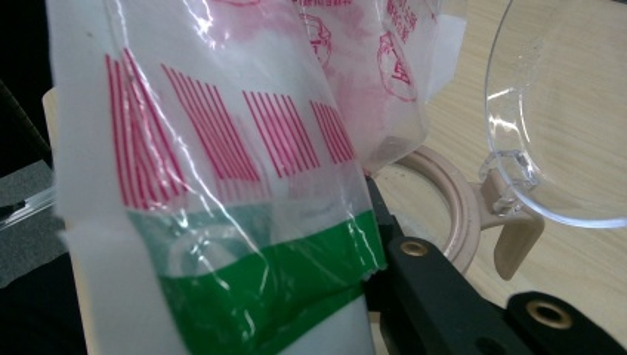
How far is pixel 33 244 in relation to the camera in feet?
3.597

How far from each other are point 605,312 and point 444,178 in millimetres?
144

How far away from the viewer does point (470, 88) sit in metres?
0.303

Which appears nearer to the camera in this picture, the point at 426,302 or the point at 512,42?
the point at 426,302

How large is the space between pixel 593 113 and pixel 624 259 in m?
0.135

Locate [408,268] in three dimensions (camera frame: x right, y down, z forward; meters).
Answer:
(0.020, 0.019, 0.067)

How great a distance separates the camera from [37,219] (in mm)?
1164

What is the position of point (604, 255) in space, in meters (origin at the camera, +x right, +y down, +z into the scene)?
(0.174, 0.047, 0.191)

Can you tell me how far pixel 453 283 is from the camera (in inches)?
2.46

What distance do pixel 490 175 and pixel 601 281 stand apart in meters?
0.131

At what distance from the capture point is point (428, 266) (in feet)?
0.220

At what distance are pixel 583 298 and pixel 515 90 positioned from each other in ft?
0.459

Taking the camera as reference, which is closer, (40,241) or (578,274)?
(578,274)

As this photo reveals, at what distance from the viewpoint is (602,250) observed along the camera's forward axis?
192mm

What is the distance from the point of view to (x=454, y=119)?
0.280m

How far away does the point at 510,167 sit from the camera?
0.364 ft

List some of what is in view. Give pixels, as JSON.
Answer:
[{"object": "green strip", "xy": [259, 272]}, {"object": "clear flip lid", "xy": [570, 111]}]

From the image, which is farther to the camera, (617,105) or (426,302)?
(617,105)
